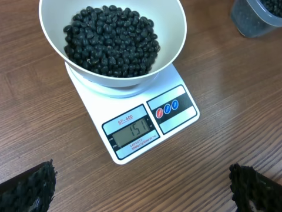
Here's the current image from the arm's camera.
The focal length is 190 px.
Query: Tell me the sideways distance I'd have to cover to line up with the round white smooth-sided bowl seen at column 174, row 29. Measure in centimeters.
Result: Probably 3.5 centimeters to the right.
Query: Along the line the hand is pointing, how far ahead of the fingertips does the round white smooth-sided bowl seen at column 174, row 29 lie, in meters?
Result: Looks like 0.203 meters.
